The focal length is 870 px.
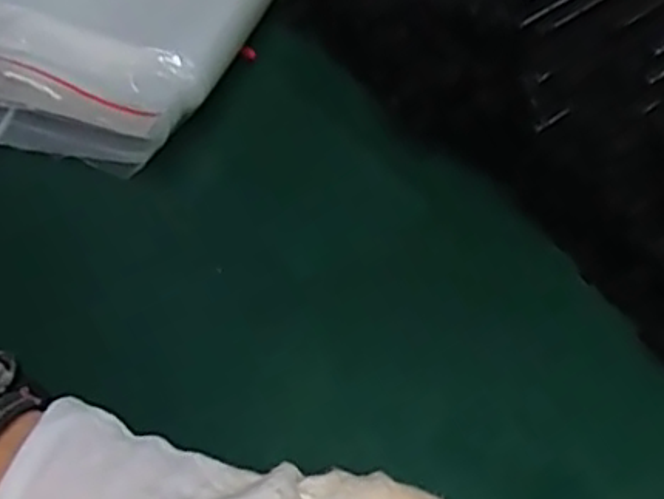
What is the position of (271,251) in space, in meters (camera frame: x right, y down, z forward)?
(-0.025, 0.001, 0.358)

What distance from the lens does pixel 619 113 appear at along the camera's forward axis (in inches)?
11.44

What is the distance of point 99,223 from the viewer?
14.13 inches

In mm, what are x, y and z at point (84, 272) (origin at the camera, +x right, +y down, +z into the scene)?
(-102, 10, 356)

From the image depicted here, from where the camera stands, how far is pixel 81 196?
0.358 metres

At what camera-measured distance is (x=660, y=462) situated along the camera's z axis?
0.283m

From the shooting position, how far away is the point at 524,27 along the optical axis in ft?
1.040

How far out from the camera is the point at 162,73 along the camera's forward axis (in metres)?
0.356

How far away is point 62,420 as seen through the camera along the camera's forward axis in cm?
23.2

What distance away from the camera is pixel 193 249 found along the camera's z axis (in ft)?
1.176

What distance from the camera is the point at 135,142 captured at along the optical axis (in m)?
0.357

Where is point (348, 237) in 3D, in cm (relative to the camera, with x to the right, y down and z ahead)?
(0.6, -0.4, 35.7)
